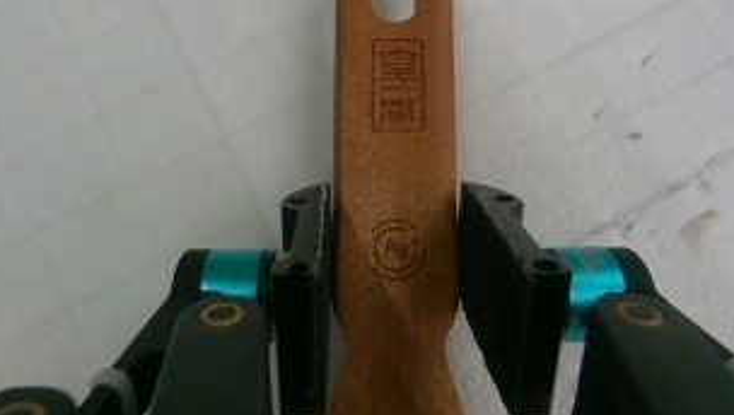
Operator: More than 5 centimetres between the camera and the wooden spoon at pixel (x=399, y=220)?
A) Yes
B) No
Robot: A)
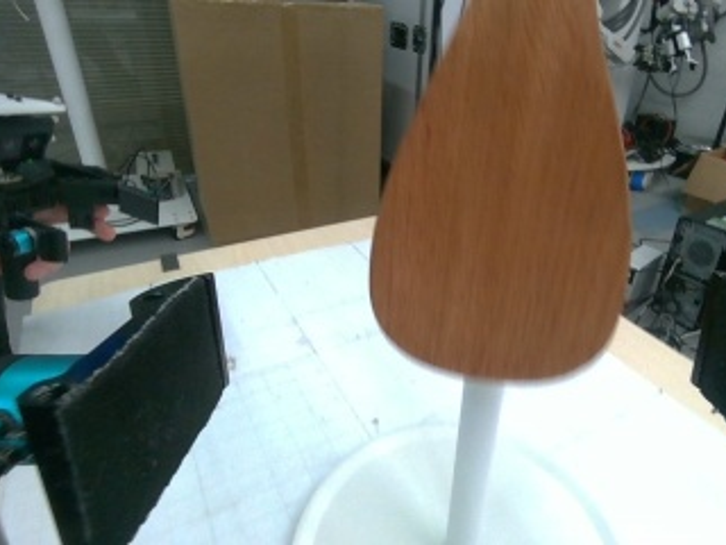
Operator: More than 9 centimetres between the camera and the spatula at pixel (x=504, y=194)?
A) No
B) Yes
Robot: B)
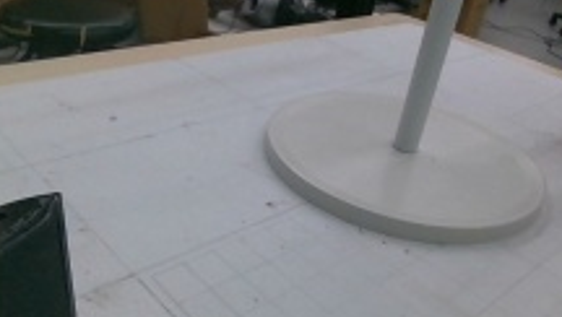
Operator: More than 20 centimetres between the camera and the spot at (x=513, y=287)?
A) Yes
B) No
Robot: A)
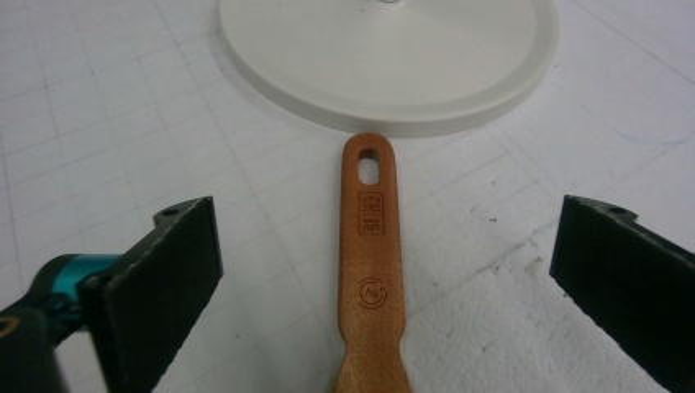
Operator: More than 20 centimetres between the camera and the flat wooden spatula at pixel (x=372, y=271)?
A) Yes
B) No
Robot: B)
